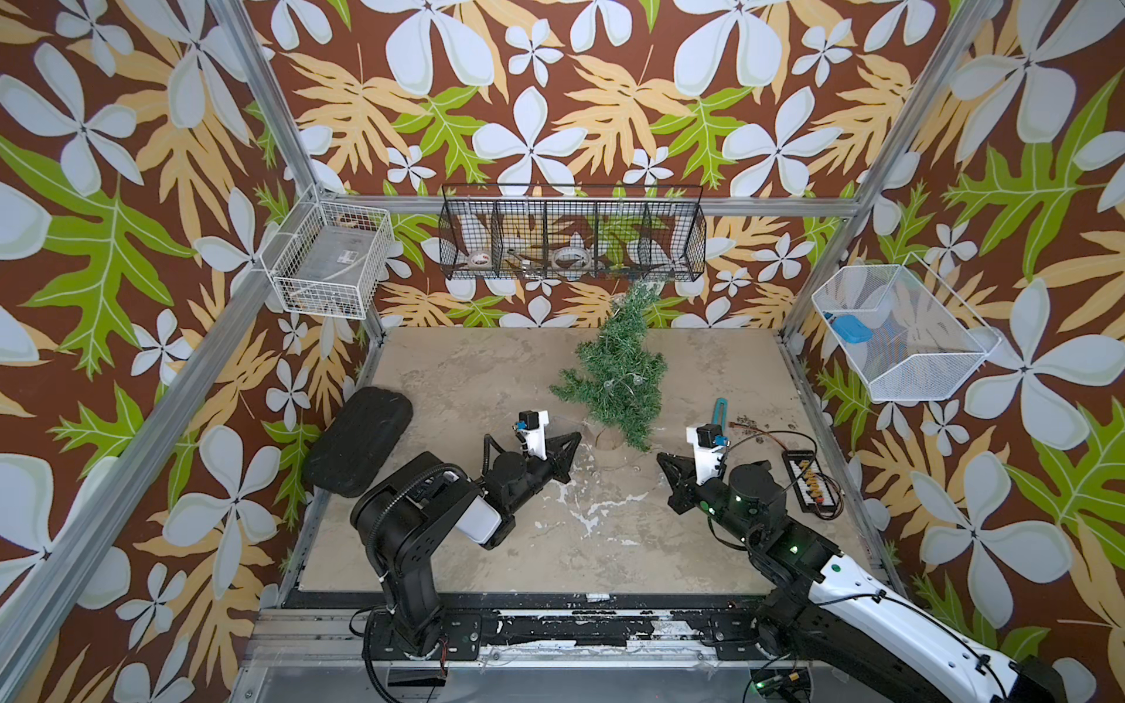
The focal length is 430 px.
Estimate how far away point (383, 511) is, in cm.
46.3
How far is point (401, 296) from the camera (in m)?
1.178
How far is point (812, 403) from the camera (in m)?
1.135
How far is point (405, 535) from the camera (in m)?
0.475
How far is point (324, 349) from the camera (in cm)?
100.7
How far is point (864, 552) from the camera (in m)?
0.871
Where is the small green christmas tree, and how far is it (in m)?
(617, 383), 0.784 m
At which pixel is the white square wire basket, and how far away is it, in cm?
(330, 258), 87.5 cm
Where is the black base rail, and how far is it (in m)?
(694, 625), 0.772 m
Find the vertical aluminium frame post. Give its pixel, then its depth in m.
(852, 223), 0.977 m
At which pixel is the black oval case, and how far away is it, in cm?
(350, 453), 91.1 cm
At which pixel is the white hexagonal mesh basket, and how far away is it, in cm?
(924, 341), 80.0 cm
